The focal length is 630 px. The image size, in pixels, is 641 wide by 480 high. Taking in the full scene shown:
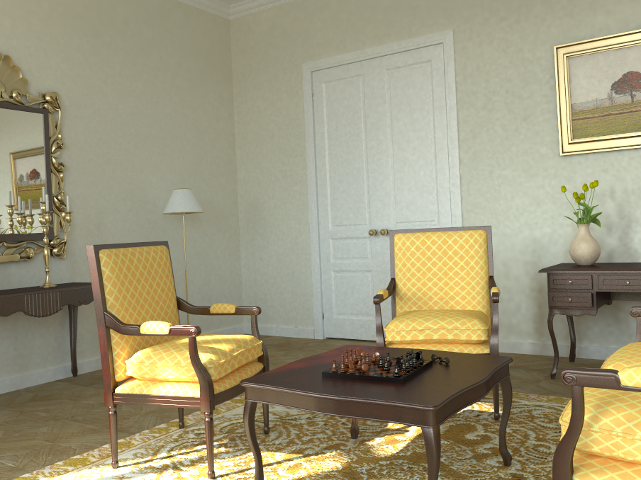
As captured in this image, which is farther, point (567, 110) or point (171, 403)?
point (567, 110)

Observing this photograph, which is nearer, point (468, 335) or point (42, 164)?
point (468, 335)

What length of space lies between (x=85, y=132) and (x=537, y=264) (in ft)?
13.0

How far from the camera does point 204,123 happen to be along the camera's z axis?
6.55 metres

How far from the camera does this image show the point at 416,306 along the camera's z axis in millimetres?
4114

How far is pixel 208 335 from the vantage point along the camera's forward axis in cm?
329

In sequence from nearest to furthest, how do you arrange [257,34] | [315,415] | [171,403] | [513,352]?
[171,403], [315,415], [513,352], [257,34]

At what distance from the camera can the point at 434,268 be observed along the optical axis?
4098 millimetres

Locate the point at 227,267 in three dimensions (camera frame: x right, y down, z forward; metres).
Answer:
(-1.01, 0.29, 6.79)

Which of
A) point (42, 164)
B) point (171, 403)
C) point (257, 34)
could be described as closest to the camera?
point (171, 403)

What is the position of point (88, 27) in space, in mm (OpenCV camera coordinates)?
(-2009, -1849, 5400)

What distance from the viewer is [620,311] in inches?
192

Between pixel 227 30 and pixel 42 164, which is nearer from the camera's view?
pixel 42 164

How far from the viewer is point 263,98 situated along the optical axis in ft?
22.0

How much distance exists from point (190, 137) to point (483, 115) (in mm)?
2894

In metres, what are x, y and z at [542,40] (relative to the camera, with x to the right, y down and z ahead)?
(1.80, -1.63, 5.10)

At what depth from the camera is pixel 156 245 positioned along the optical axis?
11.5 feet

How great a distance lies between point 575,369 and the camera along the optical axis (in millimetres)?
1709

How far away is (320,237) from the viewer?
21.0ft

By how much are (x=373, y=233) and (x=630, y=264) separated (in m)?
2.25

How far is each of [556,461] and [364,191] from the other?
447 cm

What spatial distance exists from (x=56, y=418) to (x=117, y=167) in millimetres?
2442

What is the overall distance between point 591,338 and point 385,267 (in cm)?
189
